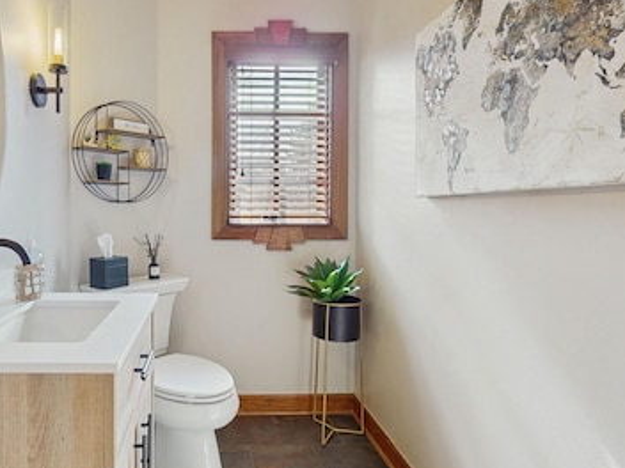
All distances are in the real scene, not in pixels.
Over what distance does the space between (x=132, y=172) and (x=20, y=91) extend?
33.5 inches

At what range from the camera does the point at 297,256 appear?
2755 mm

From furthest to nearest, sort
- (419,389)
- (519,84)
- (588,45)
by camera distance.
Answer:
(419,389), (519,84), (588,45)

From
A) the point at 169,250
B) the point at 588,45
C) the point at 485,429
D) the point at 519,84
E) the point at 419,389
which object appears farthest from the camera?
the point at 169,250

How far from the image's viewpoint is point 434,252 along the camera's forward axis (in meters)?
1.93

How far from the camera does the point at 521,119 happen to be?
53.1 inches

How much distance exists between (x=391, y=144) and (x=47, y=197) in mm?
1592

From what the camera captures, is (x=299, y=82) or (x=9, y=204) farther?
(x=299, y=82)

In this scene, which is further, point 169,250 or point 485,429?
point 169,250

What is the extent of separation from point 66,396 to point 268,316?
1.83m

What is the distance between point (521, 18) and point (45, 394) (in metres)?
1.48

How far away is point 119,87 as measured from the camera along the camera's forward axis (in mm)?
2354

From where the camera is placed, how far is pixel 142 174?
2.47m

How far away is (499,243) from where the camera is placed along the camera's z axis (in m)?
1.52

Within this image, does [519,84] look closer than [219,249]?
Yes

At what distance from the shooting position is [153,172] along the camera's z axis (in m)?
2.49

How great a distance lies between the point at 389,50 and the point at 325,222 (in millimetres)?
986

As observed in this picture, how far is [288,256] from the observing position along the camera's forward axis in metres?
2.75

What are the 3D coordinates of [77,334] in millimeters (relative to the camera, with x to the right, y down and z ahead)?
(-774, 331, 1469)

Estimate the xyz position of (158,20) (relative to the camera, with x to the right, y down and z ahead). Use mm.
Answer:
(-866, -1207, 2497)

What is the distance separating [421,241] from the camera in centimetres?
203

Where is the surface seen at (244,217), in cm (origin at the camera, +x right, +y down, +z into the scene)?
(-41, -10, 270)

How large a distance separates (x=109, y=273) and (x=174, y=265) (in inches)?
19.0
